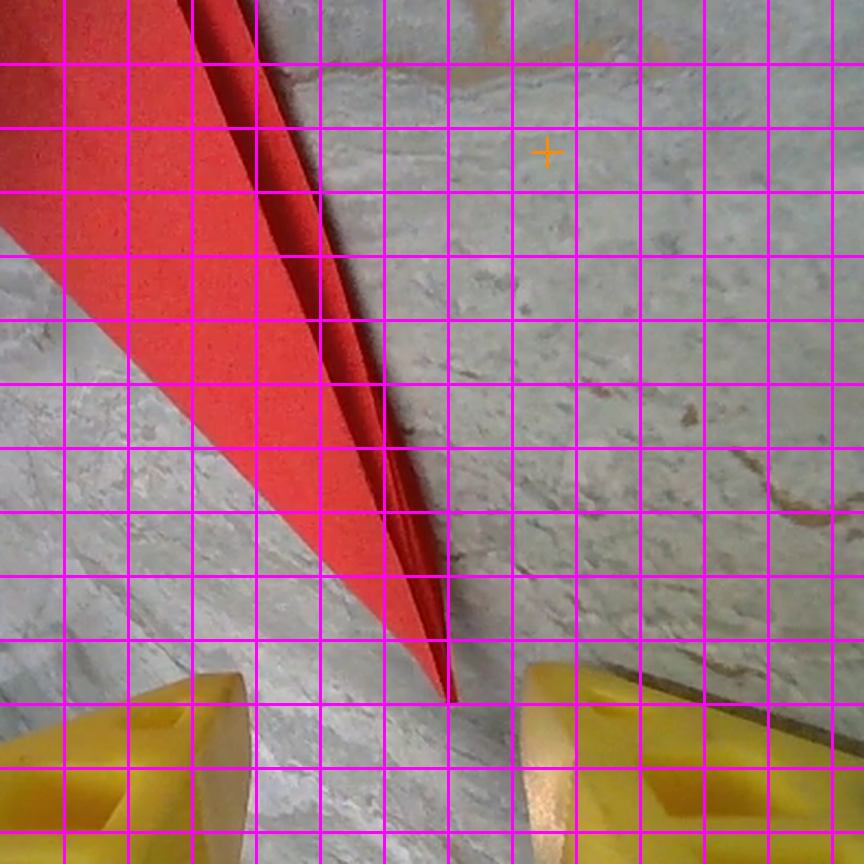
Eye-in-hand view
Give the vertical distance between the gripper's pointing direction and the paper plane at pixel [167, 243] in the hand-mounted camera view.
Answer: It's 0.04 metres up.
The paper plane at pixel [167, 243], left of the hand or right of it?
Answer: Left, no doubt.
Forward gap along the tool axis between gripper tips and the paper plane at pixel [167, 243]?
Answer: About 0.05 metres along the axis.
